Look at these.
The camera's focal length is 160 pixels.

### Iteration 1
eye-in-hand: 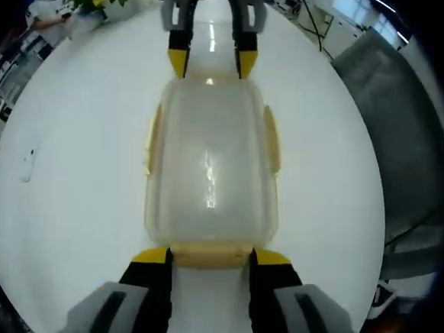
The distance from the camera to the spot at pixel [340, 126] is seven inches.
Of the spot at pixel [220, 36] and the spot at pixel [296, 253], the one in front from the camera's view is the spot at pixel [296, 253].
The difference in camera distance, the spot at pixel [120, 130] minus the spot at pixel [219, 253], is two inches.

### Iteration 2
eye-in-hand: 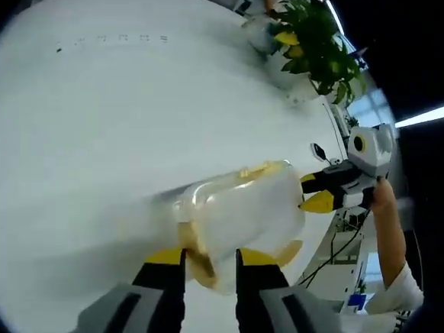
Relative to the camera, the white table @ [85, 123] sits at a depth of five inches.
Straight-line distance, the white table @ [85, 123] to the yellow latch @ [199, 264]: eight inches.
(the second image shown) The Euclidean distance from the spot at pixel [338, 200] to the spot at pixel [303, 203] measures two inches.
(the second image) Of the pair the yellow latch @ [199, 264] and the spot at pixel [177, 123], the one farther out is the spot at pixel [177, 123].
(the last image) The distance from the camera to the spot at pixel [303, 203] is eight inches.
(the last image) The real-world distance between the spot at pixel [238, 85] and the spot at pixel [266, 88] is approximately five inches.
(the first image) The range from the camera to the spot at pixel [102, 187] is five inches.
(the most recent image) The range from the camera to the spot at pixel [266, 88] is sixteen inches.
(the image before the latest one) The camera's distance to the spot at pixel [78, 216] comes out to five inches.
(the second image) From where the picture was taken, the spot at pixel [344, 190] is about seven inches away.
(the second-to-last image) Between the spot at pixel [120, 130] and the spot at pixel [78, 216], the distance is four inches.
